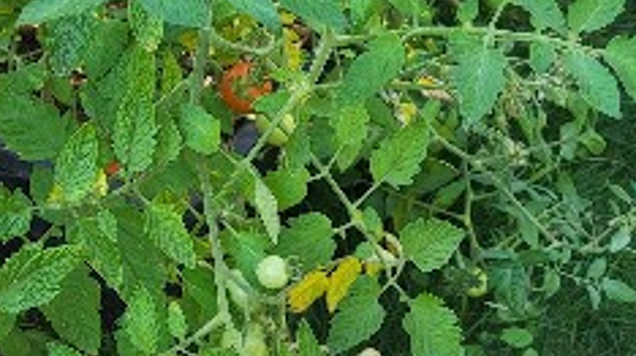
Operator: What's the camera depth reading for the green leaf @ x=137, y=112 in centimetres? A rough figure will do. Answer in a sentence.
Robot: I'd estimate 122 cm.
Operator: Let me know the length of the green leaf @ x=137, y=112. Answer in centimetres. A rough figure will do. Tell me briefly.
Robot: Approximately 6 cm.
